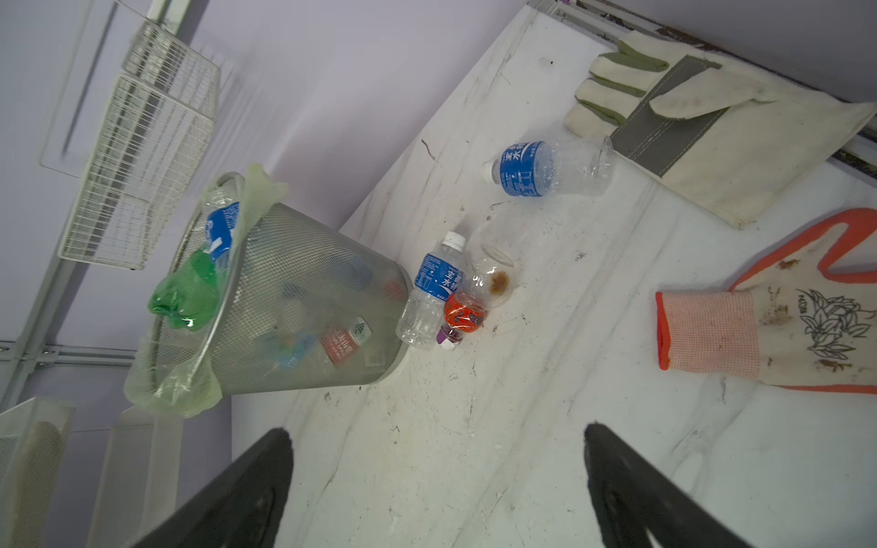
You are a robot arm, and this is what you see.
how far is the hand from the bottles seen at x=432, y=289 at the finger tips 33.2cm.
